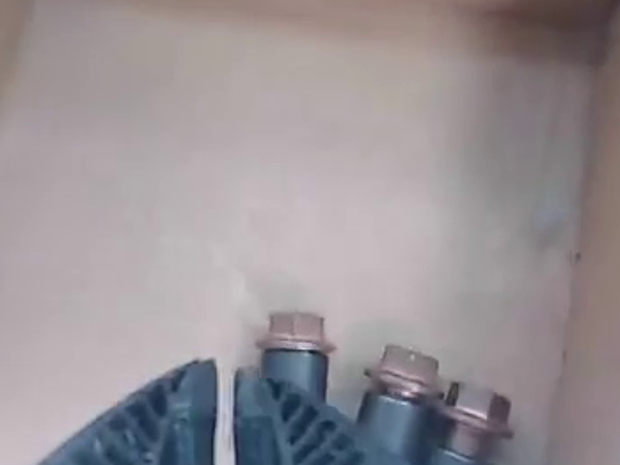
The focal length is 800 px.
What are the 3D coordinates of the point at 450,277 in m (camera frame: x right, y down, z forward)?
(0.040, 0.013, 0.225)

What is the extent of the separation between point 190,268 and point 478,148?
92mm

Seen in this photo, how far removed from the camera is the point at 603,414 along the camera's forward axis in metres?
0.172

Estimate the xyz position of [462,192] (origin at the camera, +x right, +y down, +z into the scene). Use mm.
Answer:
(44, -12, 229)

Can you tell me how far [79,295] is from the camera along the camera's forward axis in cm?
24.4

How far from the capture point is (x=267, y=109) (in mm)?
246

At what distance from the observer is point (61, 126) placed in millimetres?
256

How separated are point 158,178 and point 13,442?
3.48 inches

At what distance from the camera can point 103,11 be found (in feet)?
0.861

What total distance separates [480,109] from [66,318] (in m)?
0.138

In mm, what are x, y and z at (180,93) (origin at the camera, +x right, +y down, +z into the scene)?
(-40, -44, 252)

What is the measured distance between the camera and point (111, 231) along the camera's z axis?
24.6 cm

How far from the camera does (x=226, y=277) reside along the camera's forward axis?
0.237 m

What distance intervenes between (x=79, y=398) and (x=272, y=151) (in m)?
0.092

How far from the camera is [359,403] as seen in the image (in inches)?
8.72

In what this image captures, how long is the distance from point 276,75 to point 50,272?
0.092 meters

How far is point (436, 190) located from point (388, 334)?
0.044 m

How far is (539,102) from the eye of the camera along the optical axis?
23.1 cm
